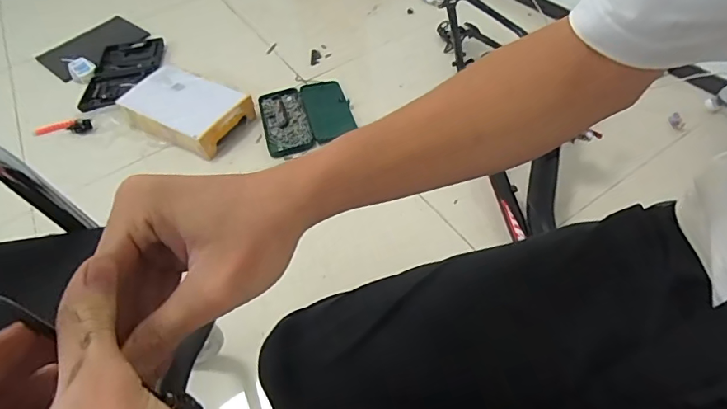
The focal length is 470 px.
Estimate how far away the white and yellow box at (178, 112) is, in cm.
133.4
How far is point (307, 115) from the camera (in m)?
1.32
